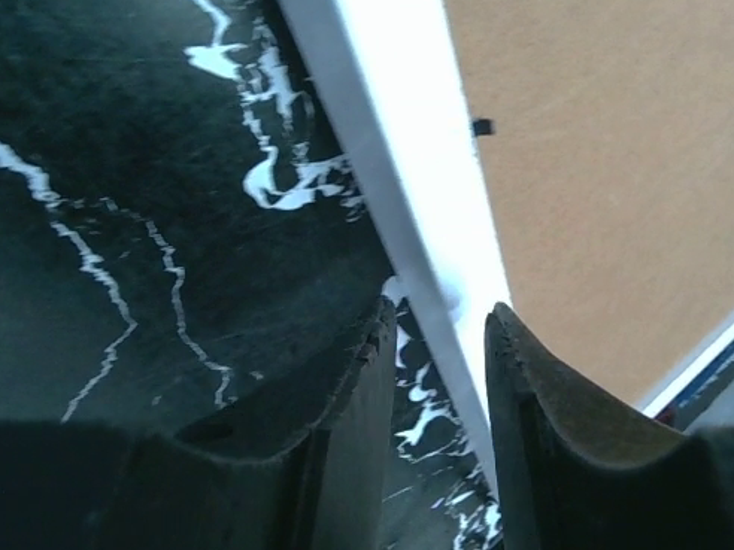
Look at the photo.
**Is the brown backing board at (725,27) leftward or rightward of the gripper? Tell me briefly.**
Right, that's it.

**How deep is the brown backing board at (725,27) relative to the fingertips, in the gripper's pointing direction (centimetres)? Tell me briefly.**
Approximately 7.2 centimetres.

